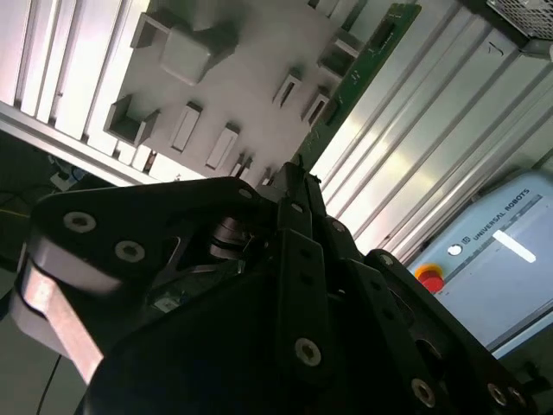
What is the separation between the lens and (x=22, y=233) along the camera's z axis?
1.563 m

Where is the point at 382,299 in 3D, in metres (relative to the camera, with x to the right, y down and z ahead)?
(0.029, 0.025, 0.091)

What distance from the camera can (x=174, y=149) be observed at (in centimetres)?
38.9

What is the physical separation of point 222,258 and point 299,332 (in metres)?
0.050

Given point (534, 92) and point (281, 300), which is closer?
point (281, 300)

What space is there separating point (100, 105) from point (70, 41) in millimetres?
69

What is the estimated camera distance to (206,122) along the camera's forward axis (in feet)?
1.256

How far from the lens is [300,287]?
8.2 cm

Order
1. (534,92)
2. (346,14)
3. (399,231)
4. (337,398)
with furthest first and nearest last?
(399,231) → (534,92) → (346,14) → (337,398)

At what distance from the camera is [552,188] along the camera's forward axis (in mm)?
378

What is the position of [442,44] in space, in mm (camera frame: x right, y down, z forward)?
(168, -161, 339)

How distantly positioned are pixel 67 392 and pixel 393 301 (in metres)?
2.038

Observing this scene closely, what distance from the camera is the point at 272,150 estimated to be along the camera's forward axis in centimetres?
39.7

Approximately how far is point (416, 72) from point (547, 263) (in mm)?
308

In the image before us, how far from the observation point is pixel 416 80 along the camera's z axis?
358 mm

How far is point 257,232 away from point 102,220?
5.2cm

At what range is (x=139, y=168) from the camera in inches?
16.71

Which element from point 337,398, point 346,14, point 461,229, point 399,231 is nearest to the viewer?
point 337,398

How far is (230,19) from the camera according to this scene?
1.086 feet

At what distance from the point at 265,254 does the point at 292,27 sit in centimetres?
30.0

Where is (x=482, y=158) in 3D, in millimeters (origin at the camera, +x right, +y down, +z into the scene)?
(243, -54, 398)

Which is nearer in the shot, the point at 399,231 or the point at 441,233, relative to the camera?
the point at 441,233

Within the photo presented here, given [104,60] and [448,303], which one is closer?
[104,60]
